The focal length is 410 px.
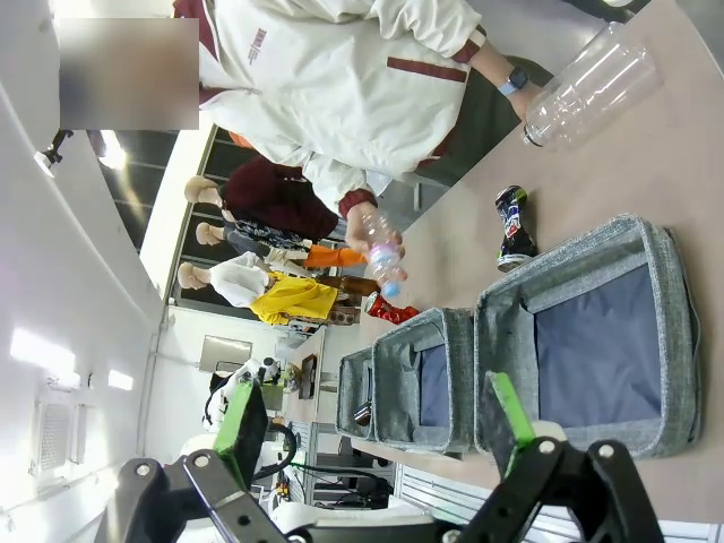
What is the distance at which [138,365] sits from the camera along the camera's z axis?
14.407 ft

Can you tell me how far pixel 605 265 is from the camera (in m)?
0.409

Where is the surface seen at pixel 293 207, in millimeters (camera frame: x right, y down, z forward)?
(-364, -383, 2127)

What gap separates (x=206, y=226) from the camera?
285.2 cm

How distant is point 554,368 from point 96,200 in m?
3.405

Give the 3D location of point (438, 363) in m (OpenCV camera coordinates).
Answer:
(0.147, 0.162, 0.775)

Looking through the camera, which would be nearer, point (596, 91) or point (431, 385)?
point (596, 91)

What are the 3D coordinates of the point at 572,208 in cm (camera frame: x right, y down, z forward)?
(28.6, -9.7, 50.3)

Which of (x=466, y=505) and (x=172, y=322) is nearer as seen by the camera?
(x=466, y=505)

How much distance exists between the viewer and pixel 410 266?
1026 millimetres

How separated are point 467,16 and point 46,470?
10.962 ft

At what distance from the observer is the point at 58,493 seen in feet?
6.973

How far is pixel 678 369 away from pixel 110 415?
4477mm

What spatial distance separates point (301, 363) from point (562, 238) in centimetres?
242.4

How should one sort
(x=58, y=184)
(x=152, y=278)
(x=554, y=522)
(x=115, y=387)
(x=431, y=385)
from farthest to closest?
(x=152, y=278)
(x=115, y=387)
(x=58, y=184)
(x=431, y=385)
(x=554, y=522)

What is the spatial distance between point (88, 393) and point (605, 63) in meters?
3.914

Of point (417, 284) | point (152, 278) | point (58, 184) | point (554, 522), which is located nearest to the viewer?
point (554, 522)

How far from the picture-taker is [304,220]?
2.194 m

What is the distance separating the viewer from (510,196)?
1.896 ft

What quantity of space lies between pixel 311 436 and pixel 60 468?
6.775ft

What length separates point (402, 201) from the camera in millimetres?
2860

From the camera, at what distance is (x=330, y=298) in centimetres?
270.8

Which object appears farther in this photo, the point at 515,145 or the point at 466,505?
the point at 466,505
